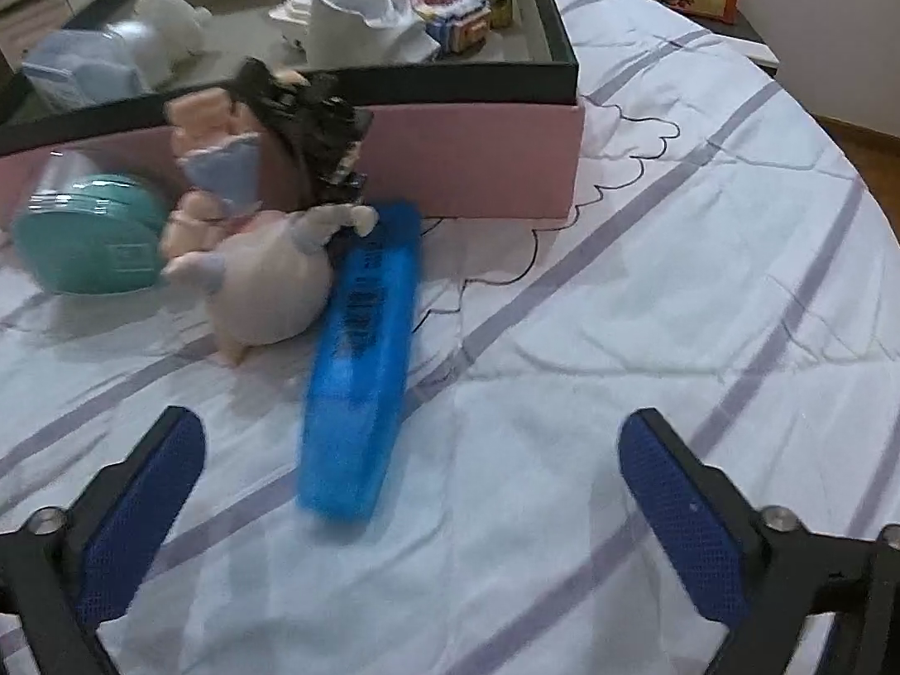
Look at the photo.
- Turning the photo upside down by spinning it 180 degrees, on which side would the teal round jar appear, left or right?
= right
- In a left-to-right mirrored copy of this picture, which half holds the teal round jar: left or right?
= right
